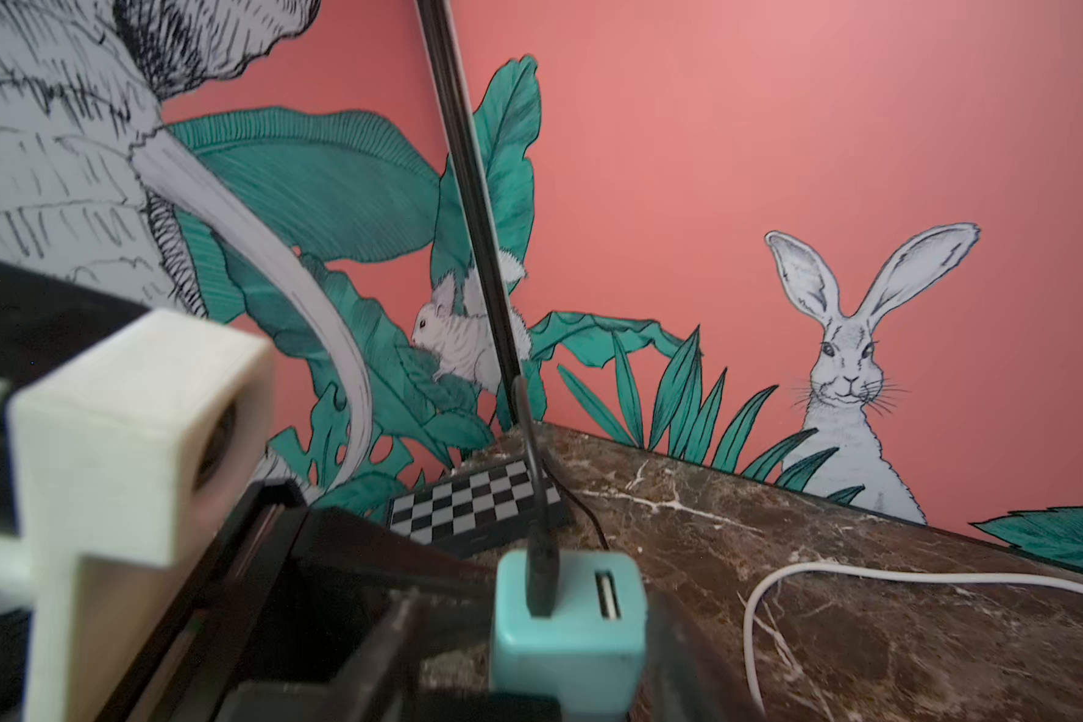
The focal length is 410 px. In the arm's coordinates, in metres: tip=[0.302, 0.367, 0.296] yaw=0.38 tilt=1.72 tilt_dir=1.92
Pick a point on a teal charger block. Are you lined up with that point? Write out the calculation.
Teal charger block: pixel (571, 656)
Going straight down, the gripper lands at: (534, 609)
Gap right in the picture ≈ 0.007 m
Gap up in the picture ≈ -0.008 m
Picture right, in the arm's axes = (cos(yaw), sin(yaw)) = (cos(0.38), sin(0.38)) = (0.929, 0.371)
Picture up, in the arm's axes = (-sin(yaw), cos(yaw)) = (-0.371, 0.929)
Move = gap right · picture right + gap up · picture up = 0.007 · (0.929, 0.371) + (-0.008) · (-0.371, 0.929) = (0.009, -0.005) m
Target = tip + move = (0.302, 0.367) + (0.009, -0.005) = (0.311, 0.362) m
Distance to move = √(0.009² + (-0.005)²) = 0.010 m
Lined up (within 0.02 m)? 0.010 < 0.02, so yes
